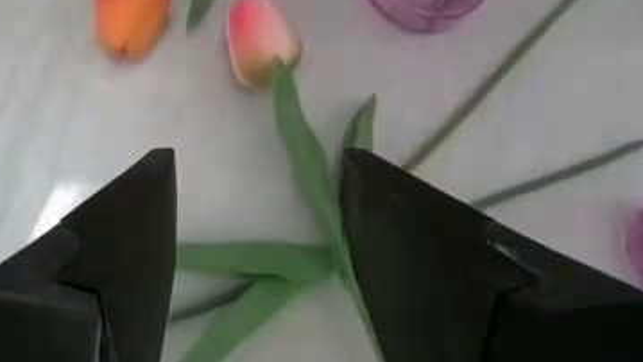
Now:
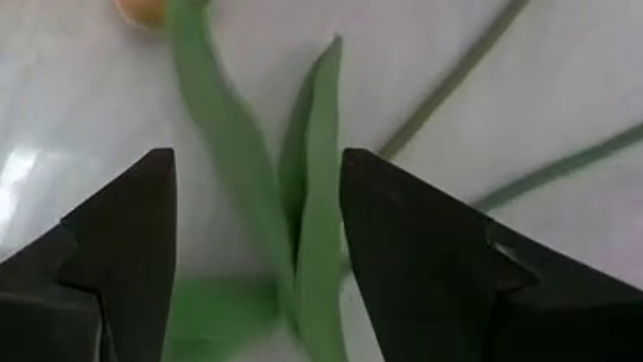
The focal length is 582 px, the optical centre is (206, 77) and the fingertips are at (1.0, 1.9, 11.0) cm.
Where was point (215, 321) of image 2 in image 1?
[293, 267]
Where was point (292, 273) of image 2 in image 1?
[343, 241]
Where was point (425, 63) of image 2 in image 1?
[429, 117]
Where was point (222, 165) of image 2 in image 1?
[300, 177]
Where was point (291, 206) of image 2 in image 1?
[342, 202]
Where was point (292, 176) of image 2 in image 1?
[341, 183]
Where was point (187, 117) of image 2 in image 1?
[281, 146]
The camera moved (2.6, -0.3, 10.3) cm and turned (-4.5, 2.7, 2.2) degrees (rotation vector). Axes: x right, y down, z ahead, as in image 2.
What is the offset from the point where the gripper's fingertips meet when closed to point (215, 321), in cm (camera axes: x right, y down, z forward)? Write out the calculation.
Match in image 1: (293, 267)
Lens distortion: small
With the camera's turn undone = (293, 267) rotated by (4.5, -2.7, -2.2) degrees = (270, 214)
Shift in y = 214 - 321 = -107 px
Pixels from centre = 214 - 77 = 137 px
Depth = (focal length · move down - pixels from centre · move ahead) / shift = (582 · (-0.3) - 137 · 10.3) / (-107) = (-174.6 - 1411.1) / (-107) = -1585.7 / (-107) = 14.8 cm
Right of the camera = (x - centre x) · depth / focal length = (215 - 206) · 14.8 / 582 = 0.2 cm
Down from the camera = (y - centre y) · depth / focal length = (321 - 77) · 14.8 / 582 = 6.2 cm
From the fingertips = (right, down, depth) - fingertips = (0.2, 6.2, 14.8) - (1.0, 1.9, 11.0) = (-0.8, 4.3, 3.8) cm
Would the fingertips close on that exact spot? no
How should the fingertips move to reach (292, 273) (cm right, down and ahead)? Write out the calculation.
Match in image 1: (343, 241)
Lens distortion: small
With the camera's turn undone = (343, 241) rotated by (4.5, -2.7, -2.2) degrees = (317, 187)
Shift in y = 187 - 273 = -86 px
Pixels from centre = 187 - 77 = 110 px
Depth = (focal length · move down - pixels from centre · move ahead) / shift = (582 · (-0.3) - 110 · 10.3) / (-86) = (-174.6 - 1133) / (-86) = -1307.6 / (-86) = 15.2 cm
Right of the camera = (x - centre x) · depth / focal length = (292 - 206) · 15.2 / 582 = 2.2 cm
Down from the camera = (y - centre y) · depth / focal length = (273 - 77) · 15.2 / 582 = 5.1 cm
From the fingertips = (right, down, depth) - fingertips = (2.2, 5.1, 15.2) - (1.0, 1.9, 11.0) = (1.2, 3.2, 4.2) cm
Would the fingertips close on that exact spot? no
